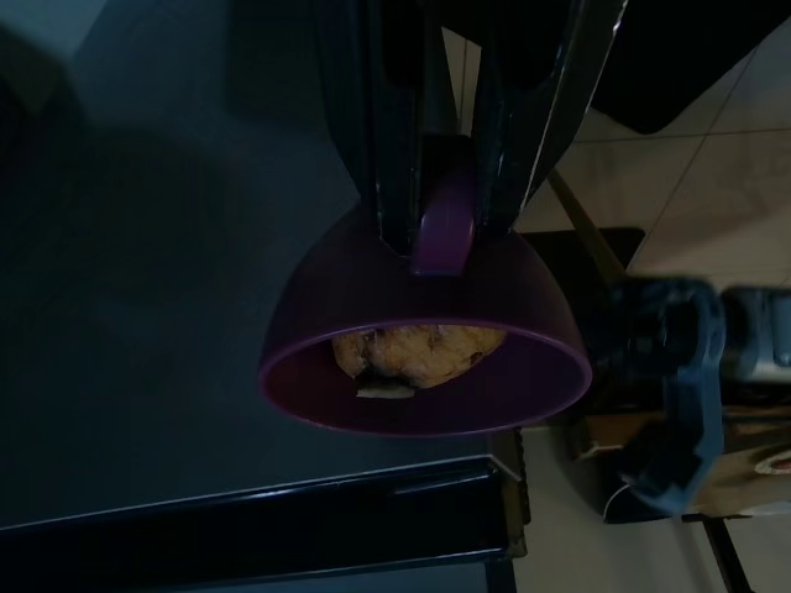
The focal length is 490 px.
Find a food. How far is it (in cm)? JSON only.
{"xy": [393, 361], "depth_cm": 15.4}
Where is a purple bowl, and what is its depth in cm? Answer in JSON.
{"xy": [350, 284], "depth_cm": 10.0}
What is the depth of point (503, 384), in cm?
17.1
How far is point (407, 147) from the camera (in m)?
0.073
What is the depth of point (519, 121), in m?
0.070
